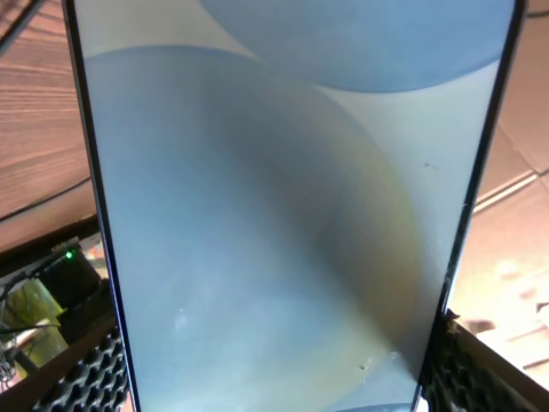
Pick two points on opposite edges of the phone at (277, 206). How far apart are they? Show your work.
Physical size ≈ 7.5 cm
Endpoints: (98, 206), (471, 206)
Apparent size = 471 − 98 = 373 px
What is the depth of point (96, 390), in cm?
7.0
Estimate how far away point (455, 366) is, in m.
0.083
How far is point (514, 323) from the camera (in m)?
0.849
